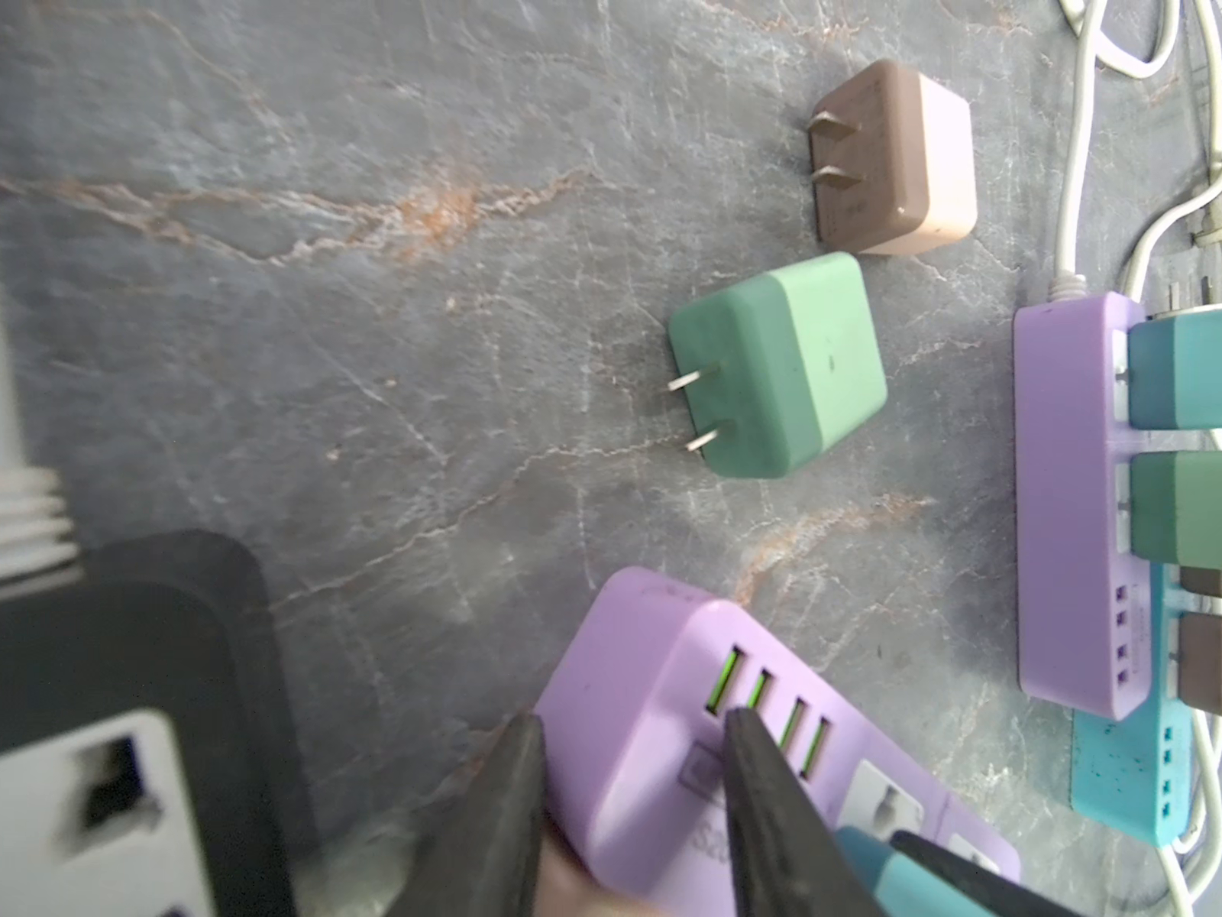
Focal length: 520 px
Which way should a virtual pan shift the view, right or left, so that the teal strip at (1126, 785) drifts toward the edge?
left
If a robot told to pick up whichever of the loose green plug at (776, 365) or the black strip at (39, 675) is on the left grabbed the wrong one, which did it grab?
the loose green plug
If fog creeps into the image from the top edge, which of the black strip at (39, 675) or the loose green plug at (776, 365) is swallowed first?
the loose green plug
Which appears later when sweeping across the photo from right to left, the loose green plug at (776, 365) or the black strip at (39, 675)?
the black strip
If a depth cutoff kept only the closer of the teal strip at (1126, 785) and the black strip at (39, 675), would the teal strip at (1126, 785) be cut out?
yes
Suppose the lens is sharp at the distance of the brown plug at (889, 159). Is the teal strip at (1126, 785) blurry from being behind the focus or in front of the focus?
behind the focus
